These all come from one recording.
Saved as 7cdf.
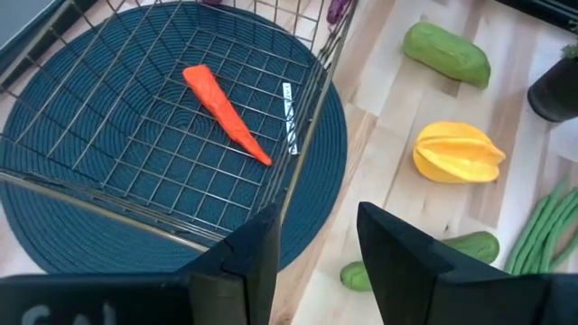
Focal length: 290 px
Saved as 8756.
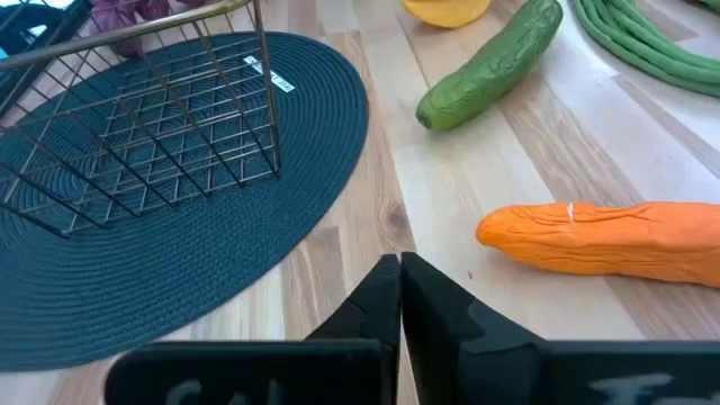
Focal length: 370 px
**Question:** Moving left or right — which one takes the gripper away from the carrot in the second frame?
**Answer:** left

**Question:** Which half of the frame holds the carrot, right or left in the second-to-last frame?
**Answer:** left

